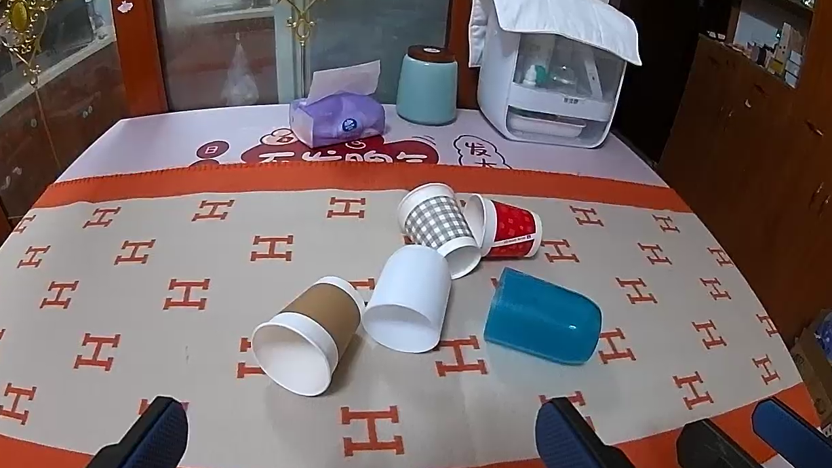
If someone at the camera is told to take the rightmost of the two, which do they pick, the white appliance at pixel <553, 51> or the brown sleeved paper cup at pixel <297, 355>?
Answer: The white appliance.
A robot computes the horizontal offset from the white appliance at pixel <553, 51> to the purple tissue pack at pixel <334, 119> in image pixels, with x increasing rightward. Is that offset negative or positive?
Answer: Negative.
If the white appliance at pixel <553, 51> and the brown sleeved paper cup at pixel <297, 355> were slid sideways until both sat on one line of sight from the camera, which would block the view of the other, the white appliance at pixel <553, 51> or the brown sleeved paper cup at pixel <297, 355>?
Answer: The brown sleeved paper cup.
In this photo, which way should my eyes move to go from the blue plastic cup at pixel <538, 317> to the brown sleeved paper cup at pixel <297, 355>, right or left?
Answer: Left.
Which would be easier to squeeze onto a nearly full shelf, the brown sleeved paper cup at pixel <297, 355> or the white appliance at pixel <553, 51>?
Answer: The brown sleeved paper cup.
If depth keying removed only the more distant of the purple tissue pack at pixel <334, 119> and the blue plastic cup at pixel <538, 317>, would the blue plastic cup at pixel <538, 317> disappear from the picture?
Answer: No.
